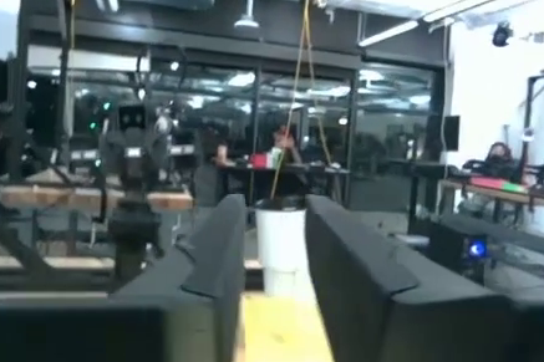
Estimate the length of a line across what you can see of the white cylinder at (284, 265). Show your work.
Actual size ~ 12.8 cm
Edges: (279, 211), (288, 296)
Apparent size = sqrt((288 - 279)**2 + (296 - 211)**2) = 85 px
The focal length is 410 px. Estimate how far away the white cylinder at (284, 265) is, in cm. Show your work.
Depth = focal length * actual size / apparent size = 410 * 12.8 / 85 = 61.7 cm
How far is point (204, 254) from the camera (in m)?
0.072
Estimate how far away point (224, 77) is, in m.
4.682
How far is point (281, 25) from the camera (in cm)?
479.7
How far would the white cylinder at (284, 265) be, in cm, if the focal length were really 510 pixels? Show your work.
Depth = focal length * actual size / apparent size = 510 * 12.8 / 85 = 76.8 cm
